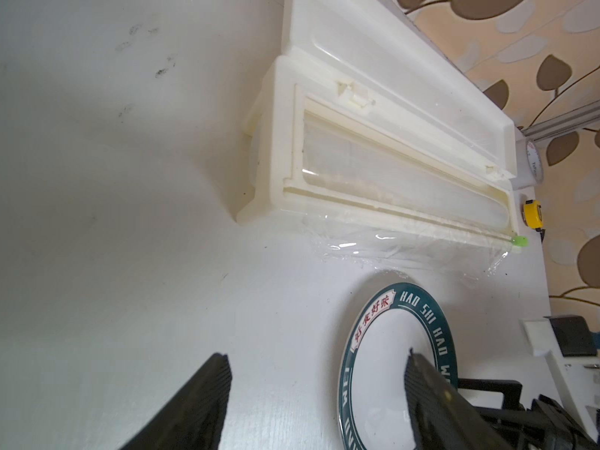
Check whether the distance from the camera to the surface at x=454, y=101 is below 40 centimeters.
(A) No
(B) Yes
B

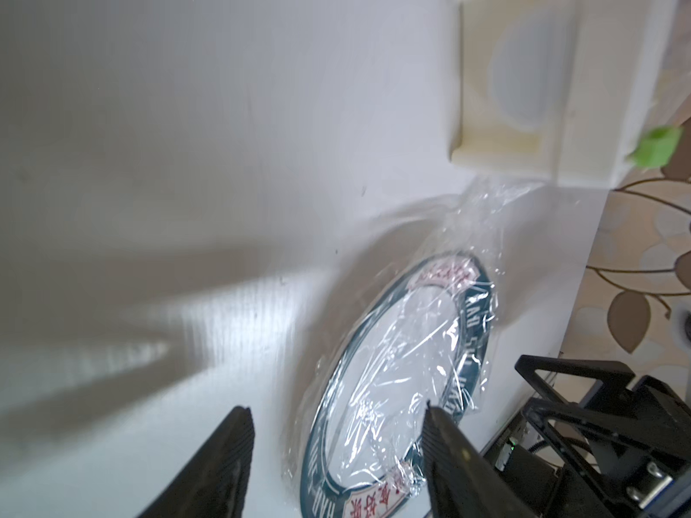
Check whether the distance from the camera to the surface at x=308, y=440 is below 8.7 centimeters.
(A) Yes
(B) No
B

